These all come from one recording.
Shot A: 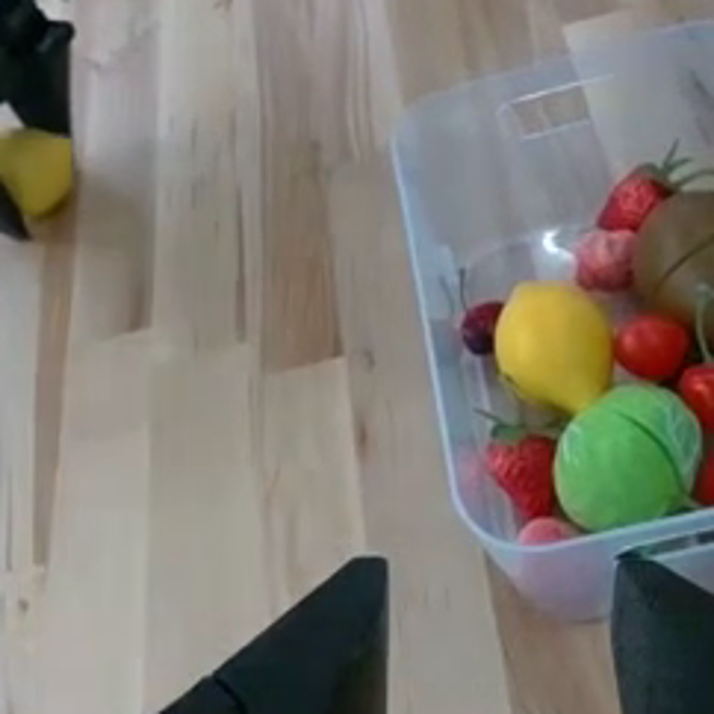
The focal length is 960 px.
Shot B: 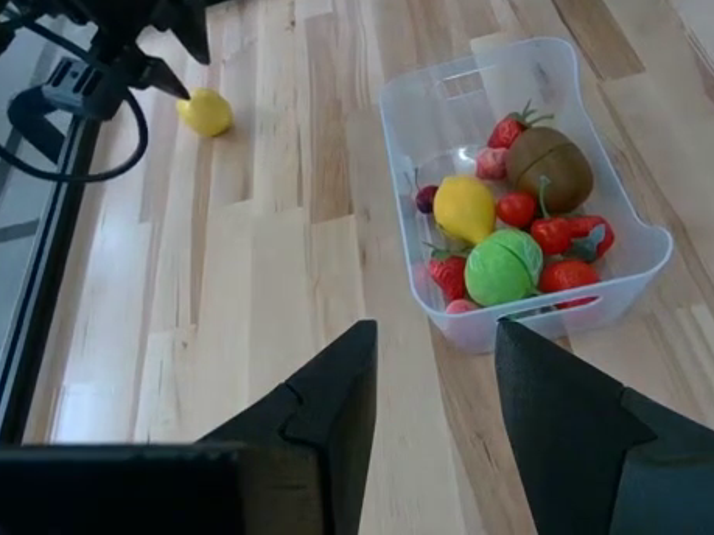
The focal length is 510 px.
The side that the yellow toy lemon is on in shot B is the left.
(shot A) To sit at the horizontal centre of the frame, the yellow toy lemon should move left.
